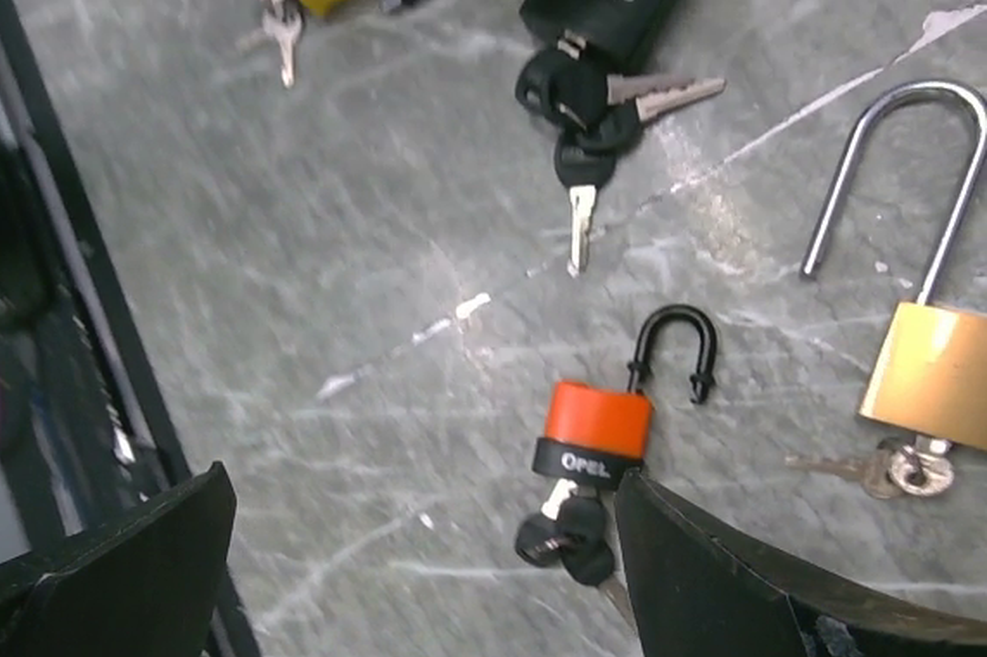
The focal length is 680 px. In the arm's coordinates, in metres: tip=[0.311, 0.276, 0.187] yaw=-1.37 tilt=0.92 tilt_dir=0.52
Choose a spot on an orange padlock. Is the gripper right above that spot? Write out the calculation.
Orange padlock: pixel (597, 427)
Going straight down, the gripper lands at: (576, 444)
Offset right in the image ≈ 0.009 m
Offset up in the image ≈ 0.007 m
Image right, in the arm's axes = (cos(yaw), sin(yaw)) = (cos(-1.37), sin(-1.37)) = (0.199, -0.980)
Image up, in the arm's axes = (-sin(yaw), cos(yaw)) = (0.980, 0.199)
Move = offset right · image right + offset up · image up = 0.009 · (0.199, -0.980) + 0.007 · (0.980, 0.199) = (0.009, -0.007) m
Goal = tip + move = (0.311, 0.276) + (0.009, -0.007) = (0.320, 0.269) m
Length of the move = √(0.009² + (-0.007)²) = 0.011 m
Lined up (within 0.02 m)? 0.011 < 0.02, so yes
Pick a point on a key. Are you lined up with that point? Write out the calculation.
Key: pixel (581, 172)
Going straight down, the gripper lands at: (576, 444)
Offset right in the image ≈ -0.001 m
Offset up in the image ≈ 0.120 m
Image right, in the arm's axes = (cos(yaw), sin(yaw)) = (cos(-1.37), sin(-1.37)) = (0.199, -0.980)
Image up, in the arm's axes = (-sin(yaw), cos(yaw)) = (0.980, 0.199)
Move = offset right · image right + offset up · image up = -0.001 · (0.199, -0.980) + 0.120 · (0.980, 0.199) = (0.117, 0.025) m
Goal = tip + move = (0.311, 0.276) + (0.117, 0.025) = (0.428, 0.301) m
Length of the move = √(0.117² + 0.025²) = 0.120 m
Lined up (within 0.02 m)? 0.120 ≥ 0.02, so no
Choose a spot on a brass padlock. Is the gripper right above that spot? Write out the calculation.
Brass padlock: pixel (927, 388)
Going straight down, the gripper lands at: (576, 444)
Offset right in the image ≈ 0.127 m
Offset up in the image ≈ 0.024 m
Image right, in the arm's axes = (cos(yaw), sin(yaw)) = (cos(-1.37), sin(-1.37)) = (0.199, -0.980)
Image up, in the arm's axes = (-sin(yaw), cos(yaw)) = (0.980, 0.199)
Move = offset right · image right + offset up · image up = 0.127 · (0.199, -0.980) + 0.024 · (0.980, 0.199) = (0.049, -0.120) m
Goal = tip + move = (0.311, 0.276) + (0.049, -0.120) = (0.360, 0.156) m
Length of the move = √(0.049² + (-0.120)²) = 0.130 m
Lined up (within 0.02 m)? 0.130 ≥ 0.02, so no
